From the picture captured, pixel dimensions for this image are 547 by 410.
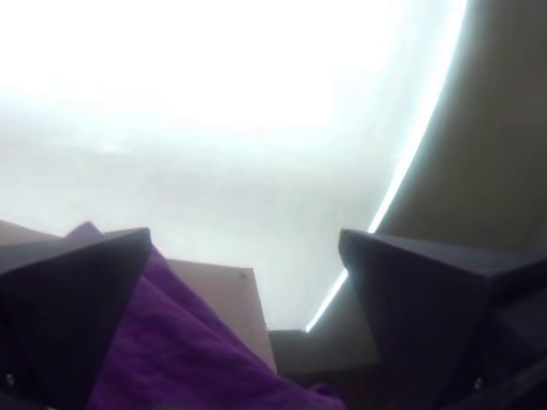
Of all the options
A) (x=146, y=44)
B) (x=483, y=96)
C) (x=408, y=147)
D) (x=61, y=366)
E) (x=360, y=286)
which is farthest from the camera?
(x=408, y=147)

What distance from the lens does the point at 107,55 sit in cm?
38.0

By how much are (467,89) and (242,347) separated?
59.4 centimetres

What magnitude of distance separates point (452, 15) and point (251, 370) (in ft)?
2.246

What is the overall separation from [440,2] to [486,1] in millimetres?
106

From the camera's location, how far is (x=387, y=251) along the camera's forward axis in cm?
8.0

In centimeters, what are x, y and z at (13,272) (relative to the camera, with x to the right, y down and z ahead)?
(-4.5, 1.4, 3.8)

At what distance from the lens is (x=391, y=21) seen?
0.449m

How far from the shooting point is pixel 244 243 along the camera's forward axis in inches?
25.09

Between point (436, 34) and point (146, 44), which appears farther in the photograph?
point (436, 34)

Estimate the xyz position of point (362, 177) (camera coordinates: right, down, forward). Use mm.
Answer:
(186, -54, 616)

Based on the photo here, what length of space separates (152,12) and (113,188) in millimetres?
316

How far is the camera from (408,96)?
539 millimetres

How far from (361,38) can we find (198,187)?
1.307 ft

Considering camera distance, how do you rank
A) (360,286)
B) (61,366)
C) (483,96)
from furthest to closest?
1. (483,96)
2. (360,286)
3. (61,366)

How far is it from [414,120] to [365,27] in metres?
0.224

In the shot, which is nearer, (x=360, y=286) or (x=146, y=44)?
(x=360, y=286)

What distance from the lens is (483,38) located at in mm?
429

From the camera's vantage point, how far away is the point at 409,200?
65.6 cm

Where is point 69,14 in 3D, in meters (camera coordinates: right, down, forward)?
(-0.316, -0.286, 0.325)

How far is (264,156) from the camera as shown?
1.770 ft

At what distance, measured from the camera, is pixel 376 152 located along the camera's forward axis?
59.1 centimetres

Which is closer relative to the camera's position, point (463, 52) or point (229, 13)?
point (229, 13)
